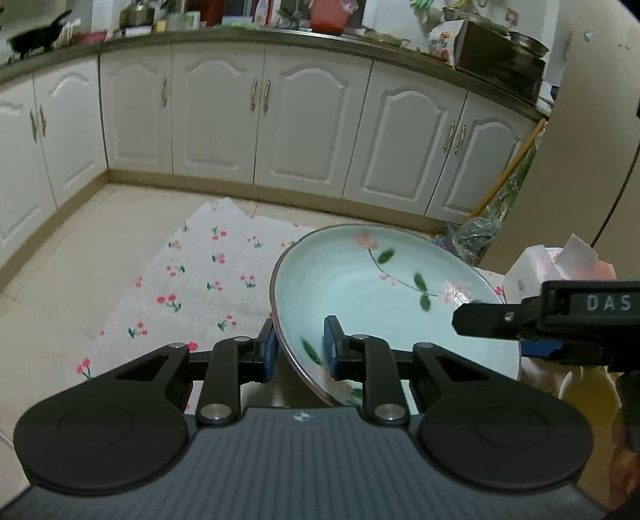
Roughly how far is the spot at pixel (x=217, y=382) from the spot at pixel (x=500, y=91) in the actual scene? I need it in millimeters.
Roughly 1298 mm.

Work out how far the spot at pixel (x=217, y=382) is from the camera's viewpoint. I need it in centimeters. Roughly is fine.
About 7 cm from the camera.

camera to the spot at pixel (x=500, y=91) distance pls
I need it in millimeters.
Looks like 847 mm.

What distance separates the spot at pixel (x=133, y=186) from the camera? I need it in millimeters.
Roughly 1255 mm.

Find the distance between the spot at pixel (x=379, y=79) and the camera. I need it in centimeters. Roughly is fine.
90 cm.

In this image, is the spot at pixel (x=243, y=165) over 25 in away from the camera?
Yes.

